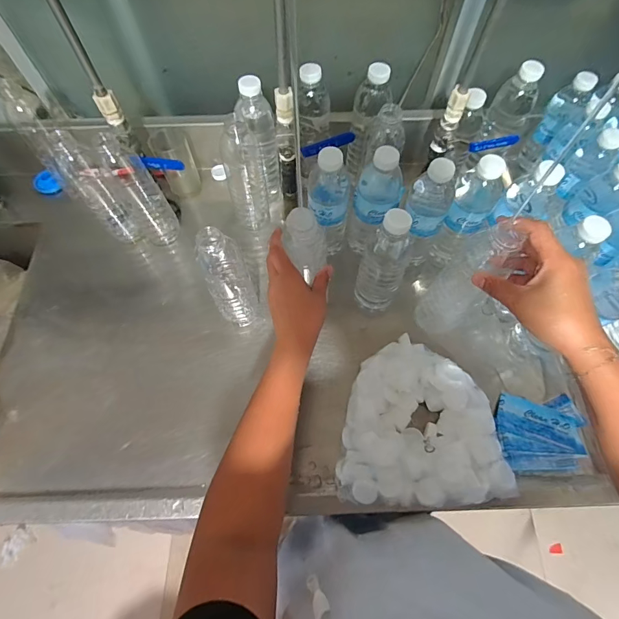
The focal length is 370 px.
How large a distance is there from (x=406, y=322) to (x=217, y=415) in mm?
321

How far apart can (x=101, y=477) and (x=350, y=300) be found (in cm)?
44.0

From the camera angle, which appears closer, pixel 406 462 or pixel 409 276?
pixel 406 462

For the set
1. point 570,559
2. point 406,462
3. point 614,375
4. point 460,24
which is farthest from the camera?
point 570,559

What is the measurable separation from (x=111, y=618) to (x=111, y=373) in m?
1.089

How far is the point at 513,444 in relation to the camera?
50.8 cm

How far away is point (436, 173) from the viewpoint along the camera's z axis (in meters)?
0.458

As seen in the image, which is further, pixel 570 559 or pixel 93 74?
pixel 570 559

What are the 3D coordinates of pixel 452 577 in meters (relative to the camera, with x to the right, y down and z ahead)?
(0.109, 0.204, 0.283)

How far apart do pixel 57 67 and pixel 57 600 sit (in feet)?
4.802

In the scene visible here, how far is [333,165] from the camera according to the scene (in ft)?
1.548

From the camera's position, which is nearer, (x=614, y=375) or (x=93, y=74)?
(x=614, y=375)

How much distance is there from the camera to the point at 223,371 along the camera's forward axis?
59.3 cm

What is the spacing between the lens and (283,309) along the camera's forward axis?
44.3 cm

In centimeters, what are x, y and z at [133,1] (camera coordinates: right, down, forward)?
(-27.7, -48.5, 58.5)

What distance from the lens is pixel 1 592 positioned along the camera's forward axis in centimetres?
118.2

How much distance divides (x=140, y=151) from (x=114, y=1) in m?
0.220

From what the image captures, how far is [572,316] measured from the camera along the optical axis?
1.092 ft

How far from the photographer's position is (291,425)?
1.316ft

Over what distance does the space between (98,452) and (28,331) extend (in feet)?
0.848

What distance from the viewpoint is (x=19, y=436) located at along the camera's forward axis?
0.534 metres

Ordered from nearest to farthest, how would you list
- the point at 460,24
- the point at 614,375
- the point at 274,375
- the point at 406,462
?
the point at 614,375 → the point at 274,375 → the point at 406,462 → the point at 460,24

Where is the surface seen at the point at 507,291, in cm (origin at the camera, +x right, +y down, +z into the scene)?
(19.3, -1.7, 36.0)
